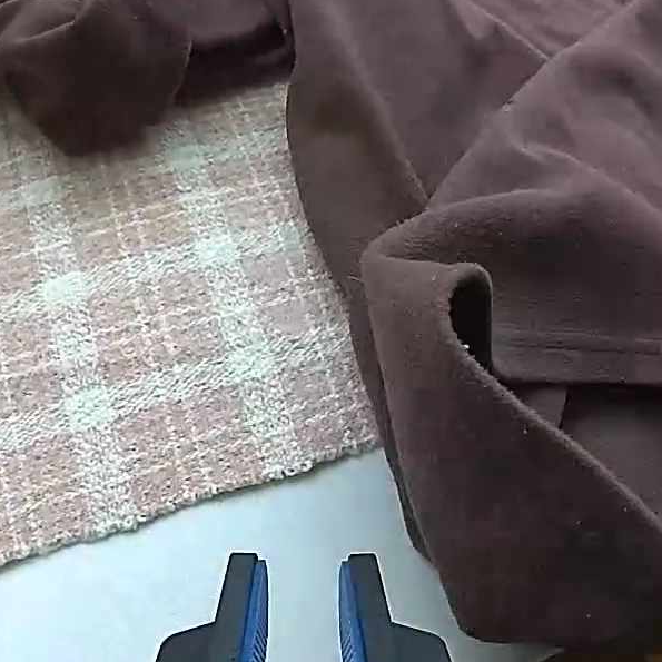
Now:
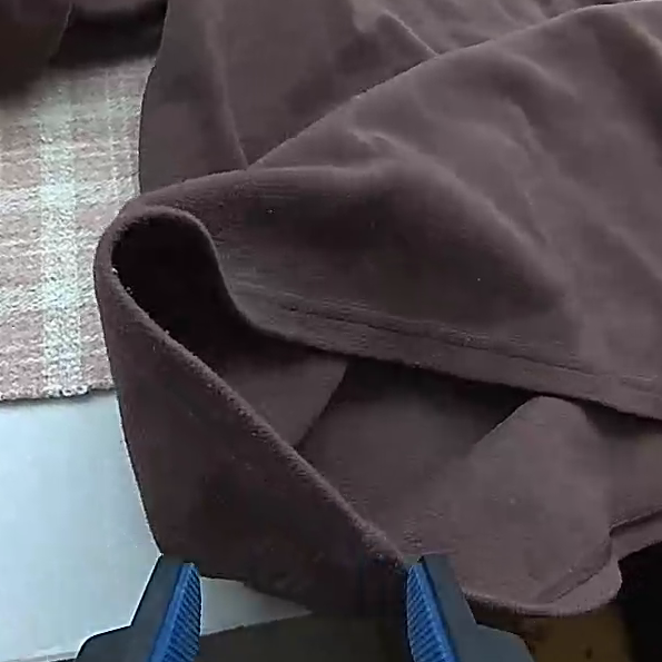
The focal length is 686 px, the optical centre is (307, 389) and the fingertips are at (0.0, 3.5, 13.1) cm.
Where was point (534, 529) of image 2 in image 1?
out of view
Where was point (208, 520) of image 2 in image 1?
[539, 588]
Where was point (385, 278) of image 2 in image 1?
[586, 297]
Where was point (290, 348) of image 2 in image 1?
[522, 386]
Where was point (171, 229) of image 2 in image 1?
[475, 283]
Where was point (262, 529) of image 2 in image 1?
[586, 585]
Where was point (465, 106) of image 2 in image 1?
[590, 105]
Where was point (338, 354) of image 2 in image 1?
[561, 383]
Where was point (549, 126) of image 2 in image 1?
[658, 115]
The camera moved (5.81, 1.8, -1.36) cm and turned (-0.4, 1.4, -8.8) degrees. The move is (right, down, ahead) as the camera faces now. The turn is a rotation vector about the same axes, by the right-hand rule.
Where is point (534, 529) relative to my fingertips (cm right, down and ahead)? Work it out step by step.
Same point in image 1: out of view, so can't triangulate
Depth by eye ≈ 20.1 cm
Right of the camera ≈ 7.0 cm
Down from the camera ≈ 4.3 cm
From the fingertips = (right, down, depth) − fingertips = (7.0, 4.3, 20.1) − (0.0, 3.5, 13.1) = (7.0, 0.8, 7.0) cm
Between the fingers? no
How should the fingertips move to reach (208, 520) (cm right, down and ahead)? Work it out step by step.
Same point in image 1: (539, 588)
Lens distortion: noticeable, but triangulation still works here
Without the rotation = (539, 588) rotated by (0.4, -1.4, 8.8) degrees = (488, 613)
Disparity in x = 488 − 208 = 280 px
Pixels from centre = 488 − 307 = 181 px
Depth = (focal length × move right − pixels from centre × move ahead) / disparity = (686 × 5.81 − 181 × (-1.36)) / 280 = (3985.66 − (-246.16)) / 280 = 4231.82 / 280 = 15.1 cm
Right of the camera = (x − centre x) × depth / focal length = (208 − 307) × 15.1 / 686 = -2.2 cm
Down from the camera = (y − centre y) × depth / focal length = (520 − 389) × 15.1 / 686 = 2.9 cm
From the fingertips = (right, down, depth) − fingertips = (-2.2, 2.9, 15.1) − (0.0, 3.5, 13.1) = (-2.2, -0.6, 2.0) cm
Between the fingers? no
